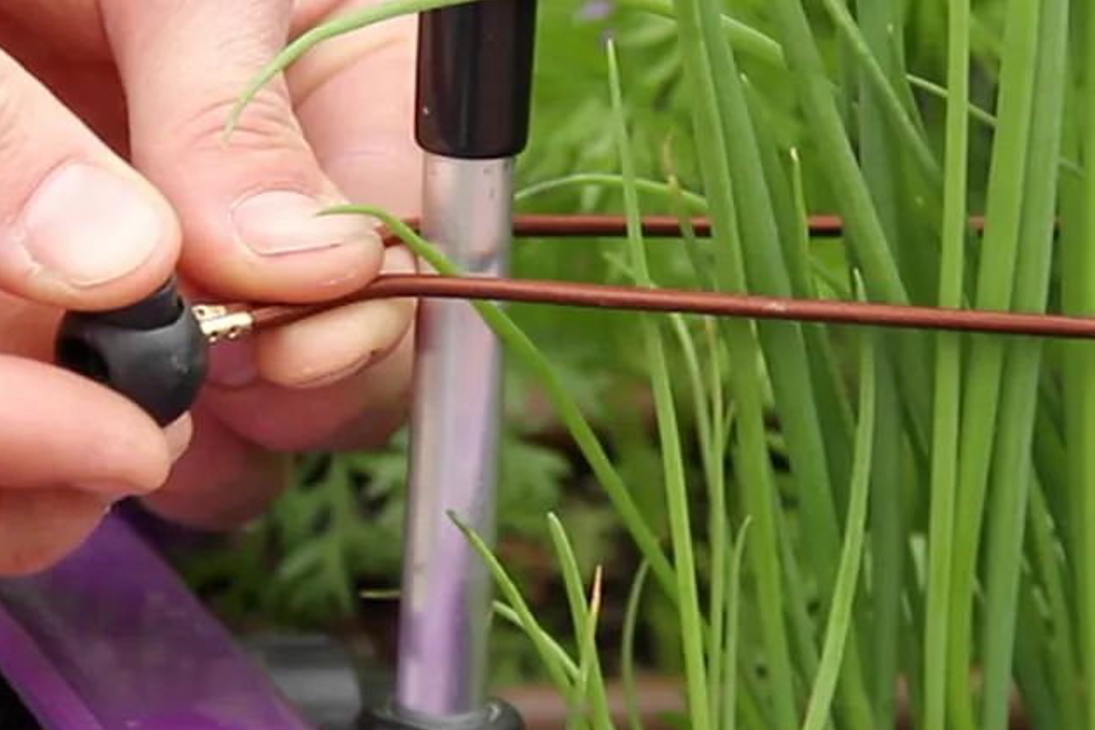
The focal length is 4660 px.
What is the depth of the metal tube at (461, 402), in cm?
51.2
